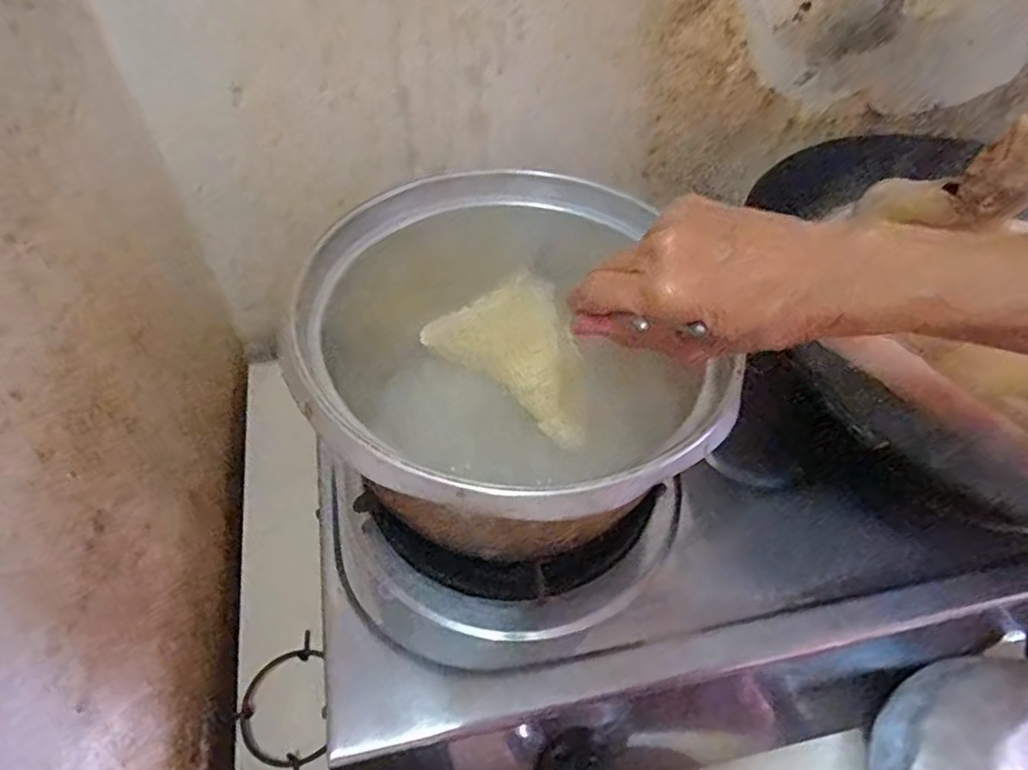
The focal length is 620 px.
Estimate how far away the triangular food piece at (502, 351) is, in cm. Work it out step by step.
Edges: (425, 325), (583, 444)
Actual size ≈ 14.9 cm
Apparent size = sqrt((583 - 425)^2 + (444 - 325)^2) = 198 px
Depth = focal length * actual size / apparent size = 620 * 14.9 / 198 = 46.7 cm
